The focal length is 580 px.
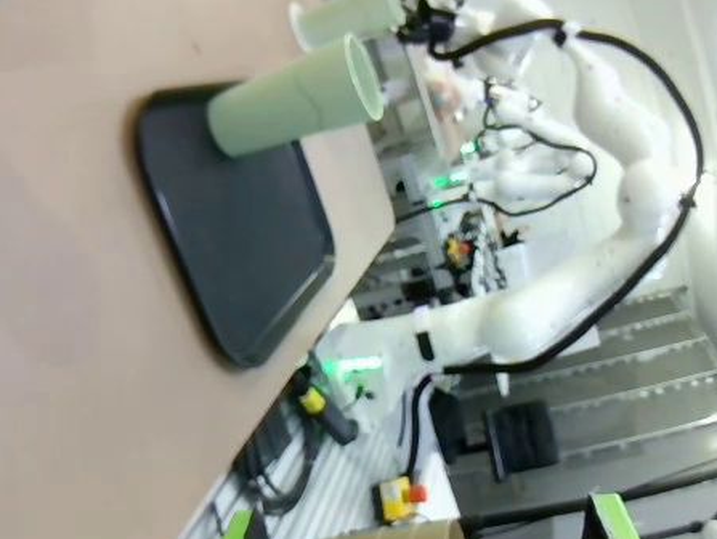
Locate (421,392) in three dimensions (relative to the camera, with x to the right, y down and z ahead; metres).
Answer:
(0.128, 0.251, 1.173)

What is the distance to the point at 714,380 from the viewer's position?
4.05 m

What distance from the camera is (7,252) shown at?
0.31 metres

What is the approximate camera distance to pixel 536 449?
11.214ft

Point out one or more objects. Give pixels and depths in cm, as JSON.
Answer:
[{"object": "table", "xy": [15, 321], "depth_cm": 30.0}, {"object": "tray", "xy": [231, 225], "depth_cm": 56.8}]

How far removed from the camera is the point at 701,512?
2.95m

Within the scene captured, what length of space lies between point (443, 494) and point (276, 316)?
891 mm

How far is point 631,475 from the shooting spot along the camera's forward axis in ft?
11.41

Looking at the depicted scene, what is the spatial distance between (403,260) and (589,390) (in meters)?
2.24

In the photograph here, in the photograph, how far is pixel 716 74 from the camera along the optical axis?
3.55 meters

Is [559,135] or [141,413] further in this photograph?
[559,135]

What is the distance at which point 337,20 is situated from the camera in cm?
87.7

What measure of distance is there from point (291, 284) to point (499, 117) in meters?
1.92

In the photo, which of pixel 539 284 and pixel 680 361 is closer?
pixel 539 284

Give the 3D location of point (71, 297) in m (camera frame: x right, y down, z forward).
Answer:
(-0.187, 0.016, 0.350)

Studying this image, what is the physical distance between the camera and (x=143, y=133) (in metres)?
0.45

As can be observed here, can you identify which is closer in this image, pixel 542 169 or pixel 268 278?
pixel 268 278

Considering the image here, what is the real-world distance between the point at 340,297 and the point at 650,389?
4.18m
